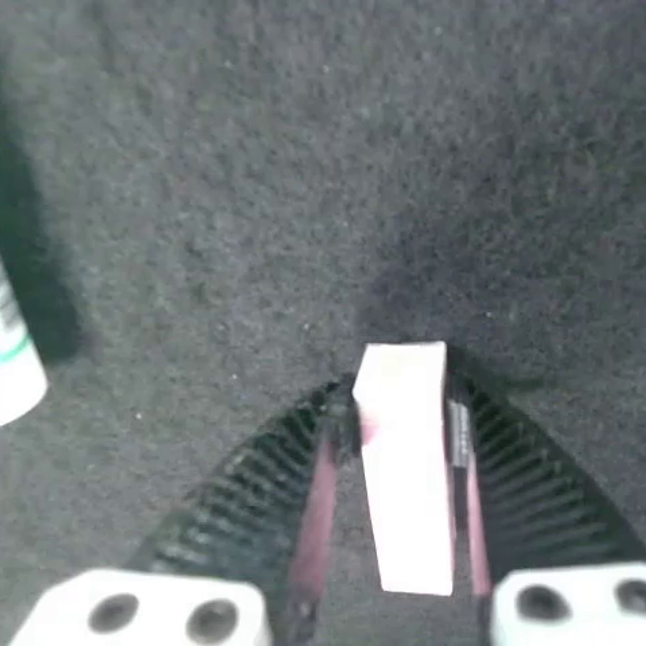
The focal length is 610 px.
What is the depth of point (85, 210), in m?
0.11
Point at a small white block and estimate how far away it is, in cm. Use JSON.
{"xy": [401, 498], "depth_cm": 13.3}
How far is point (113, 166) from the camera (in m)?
0.11
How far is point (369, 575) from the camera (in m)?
0.18
